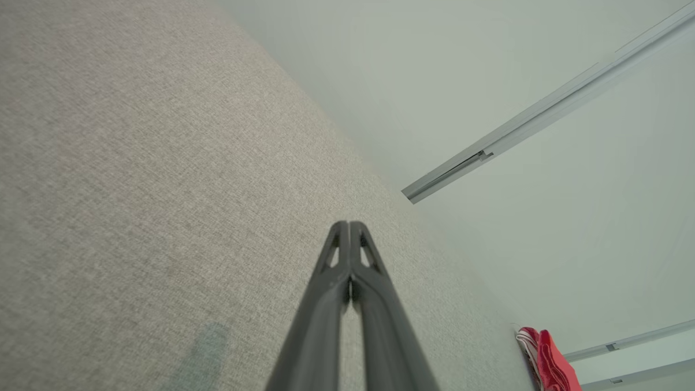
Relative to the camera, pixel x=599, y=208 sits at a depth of 74.7 centimetres.
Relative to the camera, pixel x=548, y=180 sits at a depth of 73.5 centimetres.
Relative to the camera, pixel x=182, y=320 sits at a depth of 14.1 centimetres.
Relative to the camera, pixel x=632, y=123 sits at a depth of 62.0 centimetres.
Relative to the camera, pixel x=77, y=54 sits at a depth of 18.0 centimetres.
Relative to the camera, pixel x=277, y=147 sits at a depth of 27.2 centimetres.
